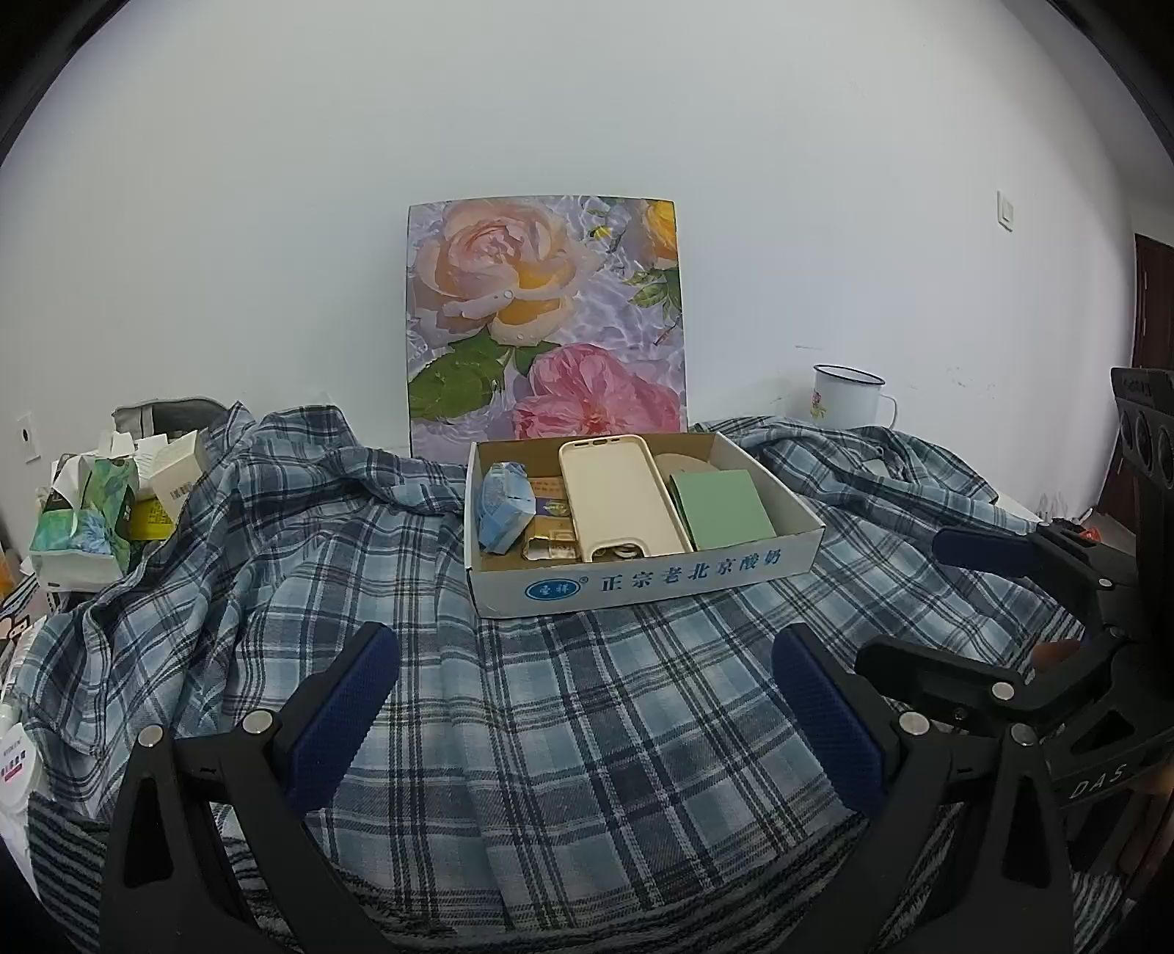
### In this photo, which way must the white enamel mug travel vertically to reach the blue plaid shirt at (588, 705): up or down?
(A) down
(B) up
A

### Would the blue packet turn out narrow enough for fingers spreading to 10 cm?
(A) No
(B) Yes
B

### Keeping the cream phone case at (621, 496) where it is, which way must the white enamel mug be moved to reach it, right or left?
(A) left
(B) right
A

### Image-space vertical direction needed to move the white enamel mug onto the shallow cardboard box at (646, 580): up or down?
(A) down
(B) up
A

### Would you say the blue plaid shirt at (588, 705) is farther from the viewer than the cream phone case at (621, 496), or closer to the viewer?
(A) closer
(B) farther
A

### in this photo, which way does the blue plaid shirt at (588, 705) have to slide to end up at the white enamel mug: right or left?
(A) right
(B) left
A

### Suppose the white enamel mug doesn't move. Would the cream phone case at (621, 496) have to travel farther from the camera or closer to the camera to reach it?
(A) farther
(B) closer
A

### Along the horizontal axis of the image, is the shallow cardboard box at (646, 580) left or right of the white enamel mug?
(A) right
(B) left
B

